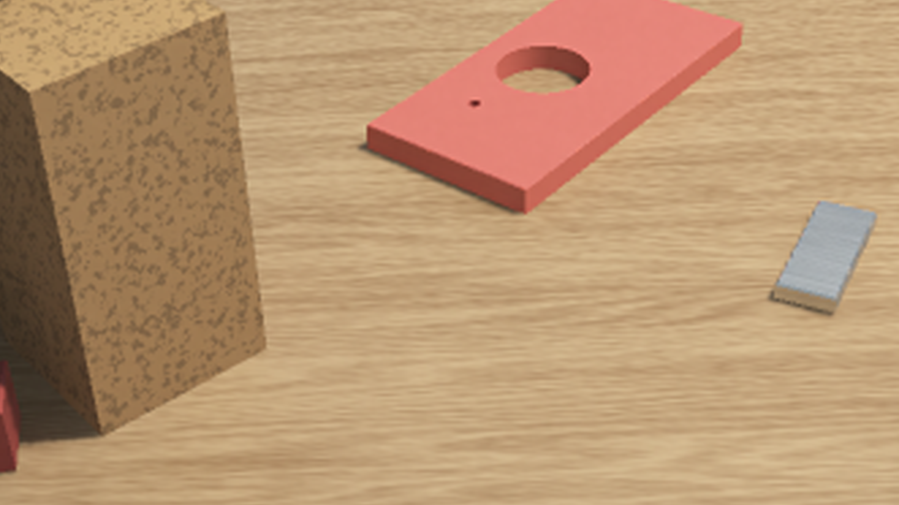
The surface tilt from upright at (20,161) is 0°.
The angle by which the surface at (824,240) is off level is 0°.
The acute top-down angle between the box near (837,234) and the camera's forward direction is 27°.
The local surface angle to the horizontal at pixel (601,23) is 0°.
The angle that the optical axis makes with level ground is 37°.
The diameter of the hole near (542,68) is 3.9 cm.
